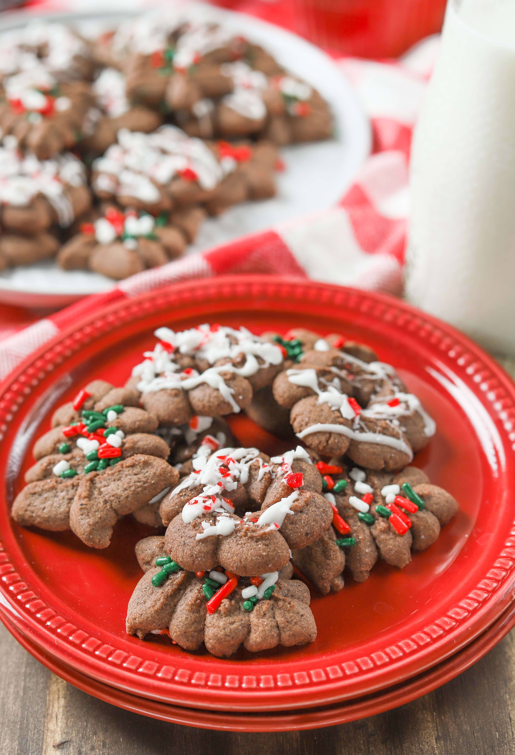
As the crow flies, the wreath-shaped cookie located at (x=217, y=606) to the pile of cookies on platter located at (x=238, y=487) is 33 millimetres.
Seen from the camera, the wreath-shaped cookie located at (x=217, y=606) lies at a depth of 255 millimetres.
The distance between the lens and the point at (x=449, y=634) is 253 millimetres.
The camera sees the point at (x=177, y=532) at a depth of 259 millimetres.
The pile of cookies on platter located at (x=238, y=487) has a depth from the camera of 269 millimetres.
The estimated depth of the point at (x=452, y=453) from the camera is 306 millimetres.
